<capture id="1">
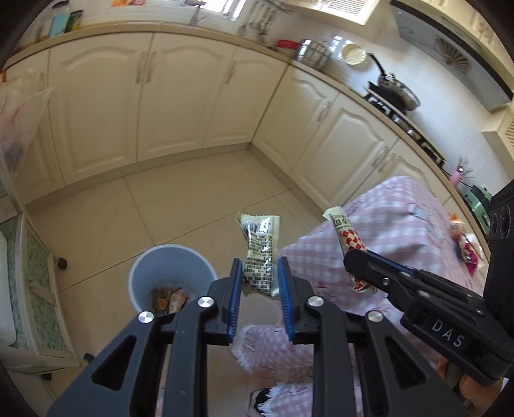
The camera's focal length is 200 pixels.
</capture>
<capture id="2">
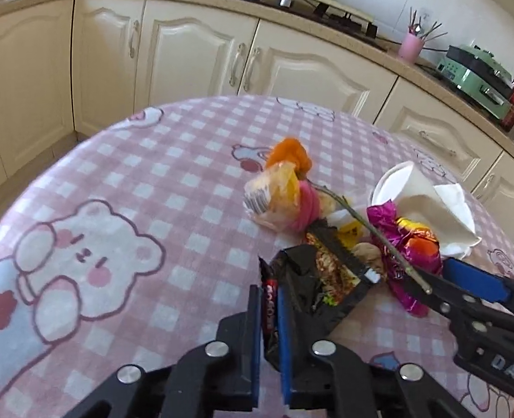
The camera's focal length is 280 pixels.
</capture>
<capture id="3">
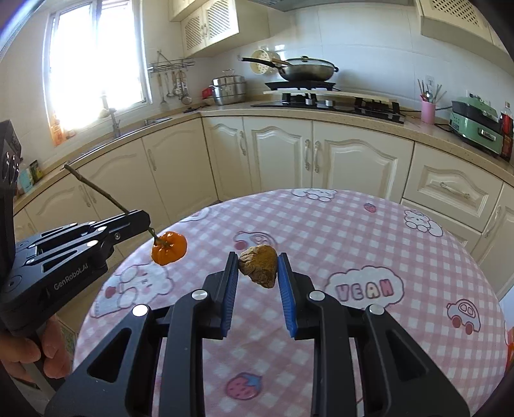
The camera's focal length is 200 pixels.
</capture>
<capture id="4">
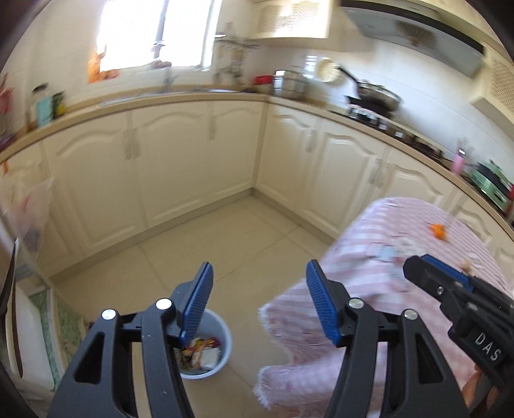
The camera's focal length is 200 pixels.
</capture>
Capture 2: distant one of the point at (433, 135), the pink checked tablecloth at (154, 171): the point at (433, 135)
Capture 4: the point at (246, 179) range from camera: 145.9 cm
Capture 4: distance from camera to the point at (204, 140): 100.9 cm
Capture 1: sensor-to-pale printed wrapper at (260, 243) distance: 13.5 cm
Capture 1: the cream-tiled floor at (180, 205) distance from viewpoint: 94.3 cm
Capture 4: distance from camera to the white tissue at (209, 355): 57.4 cm
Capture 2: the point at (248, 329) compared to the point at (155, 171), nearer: the point at (248, 329)
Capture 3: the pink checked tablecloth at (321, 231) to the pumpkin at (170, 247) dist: 19.6 cm
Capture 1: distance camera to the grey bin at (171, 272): 60.7 cm
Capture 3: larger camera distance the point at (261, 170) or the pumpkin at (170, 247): the point at (261, 170)
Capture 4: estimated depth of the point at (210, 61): 121.6 cm
